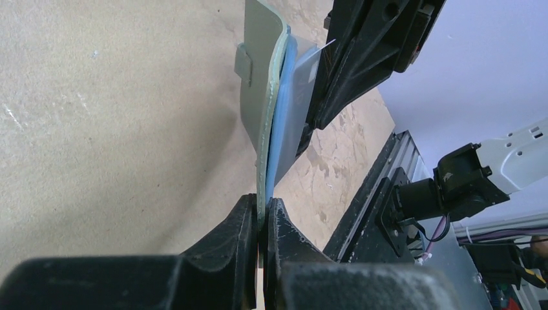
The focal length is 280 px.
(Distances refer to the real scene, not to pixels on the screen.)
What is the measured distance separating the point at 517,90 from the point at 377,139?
320 millimetres

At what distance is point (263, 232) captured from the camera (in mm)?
93

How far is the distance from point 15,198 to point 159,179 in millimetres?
73

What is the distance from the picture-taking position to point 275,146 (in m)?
0.112

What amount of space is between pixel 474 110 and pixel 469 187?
1.098ft

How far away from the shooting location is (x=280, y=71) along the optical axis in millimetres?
105

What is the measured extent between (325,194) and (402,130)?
1.563 feet

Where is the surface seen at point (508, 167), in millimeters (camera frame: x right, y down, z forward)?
(293, 14, 350)

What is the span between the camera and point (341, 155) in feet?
1.318

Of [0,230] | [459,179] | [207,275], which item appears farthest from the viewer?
[459,179]

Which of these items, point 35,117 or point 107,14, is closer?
point 35,117

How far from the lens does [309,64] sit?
13.6 centimetres

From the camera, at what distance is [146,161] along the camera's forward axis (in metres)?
0.186

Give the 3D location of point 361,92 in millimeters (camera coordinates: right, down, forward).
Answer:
(63, -48, 209)

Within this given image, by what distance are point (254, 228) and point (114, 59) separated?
6.70 inches

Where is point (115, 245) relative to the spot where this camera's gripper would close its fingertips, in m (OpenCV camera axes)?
(-0.084, 0.026, 0.007)

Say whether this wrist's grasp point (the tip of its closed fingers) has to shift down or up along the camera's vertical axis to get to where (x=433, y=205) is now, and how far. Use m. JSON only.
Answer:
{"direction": "down", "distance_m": 0.052}

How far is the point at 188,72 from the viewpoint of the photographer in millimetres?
240

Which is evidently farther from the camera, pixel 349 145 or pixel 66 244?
pixel 349 145

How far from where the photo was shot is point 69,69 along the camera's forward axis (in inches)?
6.65

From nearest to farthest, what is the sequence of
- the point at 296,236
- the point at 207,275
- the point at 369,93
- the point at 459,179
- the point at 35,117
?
the point at 207,275, the point at 296,236, the point at 35,117, the point at 459,179, the point at 369,93

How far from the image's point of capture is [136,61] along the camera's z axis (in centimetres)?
20.6

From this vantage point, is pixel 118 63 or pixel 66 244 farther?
pixel 118 63

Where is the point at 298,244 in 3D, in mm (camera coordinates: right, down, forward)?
(6, 26, 83)

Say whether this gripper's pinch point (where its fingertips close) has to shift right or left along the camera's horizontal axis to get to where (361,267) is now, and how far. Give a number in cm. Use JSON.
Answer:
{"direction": "right", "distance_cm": 1.7}

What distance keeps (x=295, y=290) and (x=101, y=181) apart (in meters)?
0.167

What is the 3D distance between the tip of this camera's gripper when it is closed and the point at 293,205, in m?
0.141
